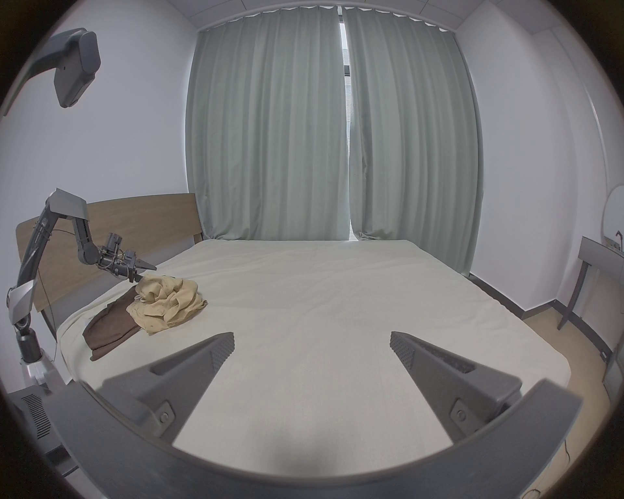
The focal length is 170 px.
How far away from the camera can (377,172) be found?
1.23 meters

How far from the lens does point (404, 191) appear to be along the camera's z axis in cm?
131.5

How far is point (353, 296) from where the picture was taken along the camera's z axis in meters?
0.62

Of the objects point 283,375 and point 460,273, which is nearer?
point 283,375

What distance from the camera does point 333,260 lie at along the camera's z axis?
99.1 cm

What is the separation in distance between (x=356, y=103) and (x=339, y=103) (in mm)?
135

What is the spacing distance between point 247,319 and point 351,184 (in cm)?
123.0

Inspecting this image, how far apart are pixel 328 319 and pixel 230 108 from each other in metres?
1.76

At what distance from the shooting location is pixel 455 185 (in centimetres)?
116.5

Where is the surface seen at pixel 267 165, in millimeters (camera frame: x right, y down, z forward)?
(-366, -705, 1287)

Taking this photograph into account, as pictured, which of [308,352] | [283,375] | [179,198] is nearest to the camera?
[283,375]

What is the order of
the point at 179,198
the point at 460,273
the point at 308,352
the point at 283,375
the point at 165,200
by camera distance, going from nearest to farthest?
1. the point at 283,375
2. the point at 308,352
3. the point at 165,200
4. the point at 179,198
5. the point at 460,273

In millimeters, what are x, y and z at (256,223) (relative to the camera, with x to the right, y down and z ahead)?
(-510, -241, 1499)

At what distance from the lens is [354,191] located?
132.6 centimetres

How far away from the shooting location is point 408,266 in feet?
2.88

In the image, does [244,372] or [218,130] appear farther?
[218,130]

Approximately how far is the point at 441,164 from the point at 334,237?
3.853 feet

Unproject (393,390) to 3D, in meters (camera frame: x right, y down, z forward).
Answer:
(0.170, 0.288, 0.264)

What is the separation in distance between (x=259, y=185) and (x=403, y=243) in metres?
1.35

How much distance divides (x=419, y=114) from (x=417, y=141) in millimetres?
264

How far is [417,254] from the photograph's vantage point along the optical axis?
1065 mm

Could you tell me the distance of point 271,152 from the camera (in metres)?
1.26

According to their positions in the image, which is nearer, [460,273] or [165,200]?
[165,200]
